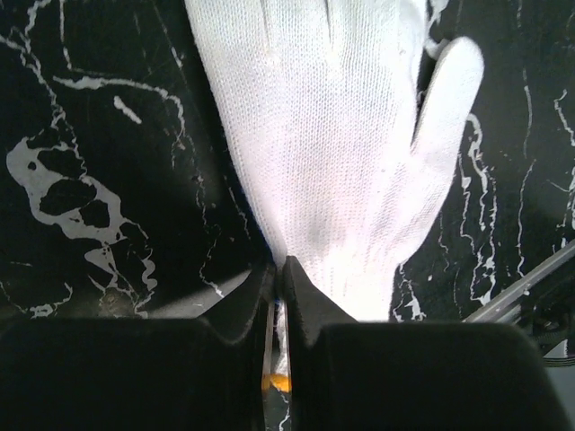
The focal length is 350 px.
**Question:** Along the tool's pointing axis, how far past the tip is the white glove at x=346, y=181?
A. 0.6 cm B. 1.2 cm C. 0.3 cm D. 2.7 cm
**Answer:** D. 2.7 cm

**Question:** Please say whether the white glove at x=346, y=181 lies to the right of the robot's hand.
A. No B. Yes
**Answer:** B. Yes

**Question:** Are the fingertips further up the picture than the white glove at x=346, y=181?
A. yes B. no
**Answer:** B. no

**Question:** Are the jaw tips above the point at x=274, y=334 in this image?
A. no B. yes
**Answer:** B. yes

